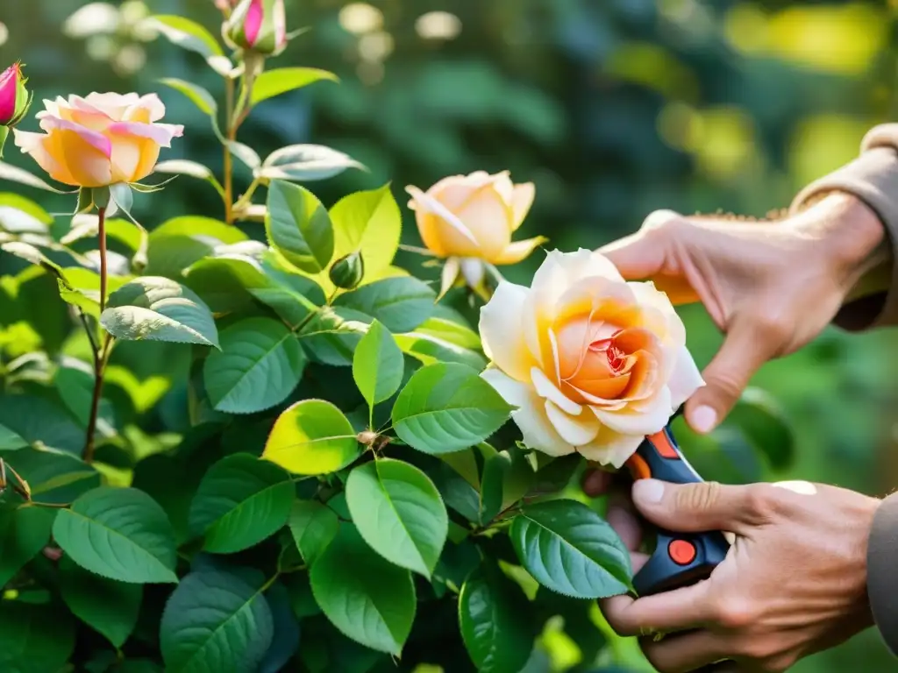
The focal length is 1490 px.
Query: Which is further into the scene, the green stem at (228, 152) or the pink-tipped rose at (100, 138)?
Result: the green stem
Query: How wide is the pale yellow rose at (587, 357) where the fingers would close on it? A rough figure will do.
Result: 10 centimetres
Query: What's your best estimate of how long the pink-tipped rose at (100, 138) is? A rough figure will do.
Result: 7 centimetres
